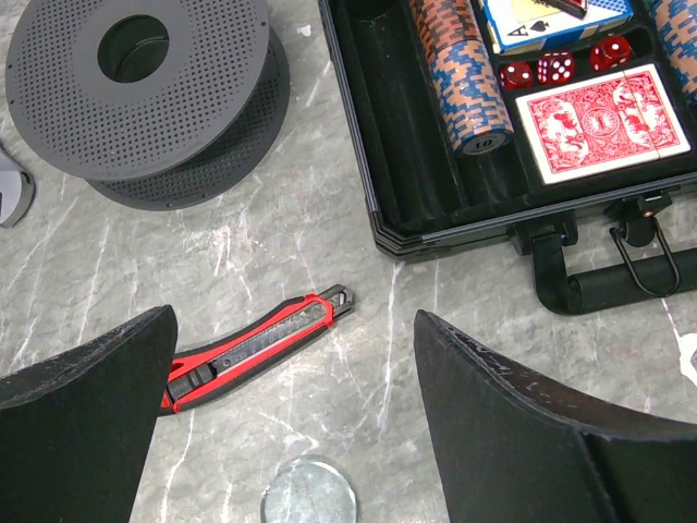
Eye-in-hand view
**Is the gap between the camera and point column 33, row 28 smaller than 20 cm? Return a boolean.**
False

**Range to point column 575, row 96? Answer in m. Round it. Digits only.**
0.32

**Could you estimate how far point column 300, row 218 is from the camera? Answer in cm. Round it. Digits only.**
35

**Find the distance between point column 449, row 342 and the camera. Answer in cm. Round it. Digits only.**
11

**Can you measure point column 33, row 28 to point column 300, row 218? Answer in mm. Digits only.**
244

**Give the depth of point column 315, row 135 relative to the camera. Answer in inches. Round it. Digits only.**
14

